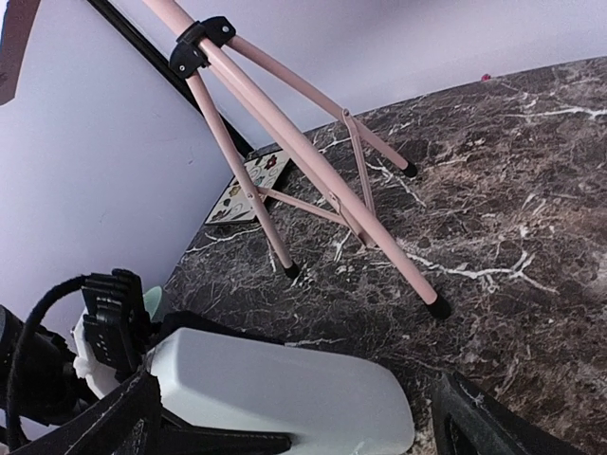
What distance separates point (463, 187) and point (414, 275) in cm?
16.7

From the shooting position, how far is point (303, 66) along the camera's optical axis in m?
0.64

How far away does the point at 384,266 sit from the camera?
36.6 cm

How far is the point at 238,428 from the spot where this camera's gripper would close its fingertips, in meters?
0.09

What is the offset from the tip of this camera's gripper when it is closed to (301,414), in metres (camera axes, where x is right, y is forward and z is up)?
(0.003, 0.078, -0.059)

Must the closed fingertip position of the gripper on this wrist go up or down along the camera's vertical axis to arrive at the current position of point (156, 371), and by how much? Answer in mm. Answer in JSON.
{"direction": "down", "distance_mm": 27}

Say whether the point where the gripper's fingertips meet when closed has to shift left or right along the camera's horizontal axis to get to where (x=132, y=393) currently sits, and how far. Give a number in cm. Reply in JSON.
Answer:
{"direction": "left", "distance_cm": 4.7}

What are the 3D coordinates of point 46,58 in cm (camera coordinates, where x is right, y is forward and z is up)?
(-61.1, 56.3, 41.9)

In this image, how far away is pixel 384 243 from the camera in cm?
25.2

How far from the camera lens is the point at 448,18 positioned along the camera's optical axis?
418mm

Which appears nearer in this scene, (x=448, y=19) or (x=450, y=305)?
(x=450, y=305)

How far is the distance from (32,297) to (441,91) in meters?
0.93

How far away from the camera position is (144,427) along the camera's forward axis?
8.1cm

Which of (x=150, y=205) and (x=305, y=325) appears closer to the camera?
(x=305, y=325)

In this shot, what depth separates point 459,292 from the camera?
284 mm

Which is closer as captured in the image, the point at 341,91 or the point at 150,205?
the point at 341,91

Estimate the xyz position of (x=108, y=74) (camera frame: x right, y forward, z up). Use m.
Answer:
(-0.483, 0.685, 0.399)

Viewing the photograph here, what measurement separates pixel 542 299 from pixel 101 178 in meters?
0.83

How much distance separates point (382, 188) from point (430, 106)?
0.636 ft

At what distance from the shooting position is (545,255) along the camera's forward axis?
241 millimetres

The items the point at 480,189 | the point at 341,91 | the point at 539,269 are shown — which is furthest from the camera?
the point at 341,91

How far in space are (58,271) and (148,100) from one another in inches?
19.39

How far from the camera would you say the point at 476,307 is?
26.2cm

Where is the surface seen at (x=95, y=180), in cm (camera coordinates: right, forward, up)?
(-47.2, 66.6, 11.3)

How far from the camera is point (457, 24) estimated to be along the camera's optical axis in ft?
1.37

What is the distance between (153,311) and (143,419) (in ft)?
1.82

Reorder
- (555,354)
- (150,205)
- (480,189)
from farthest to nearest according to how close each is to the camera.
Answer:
1. (150,205)
2. (480,189)
3. (555,354)
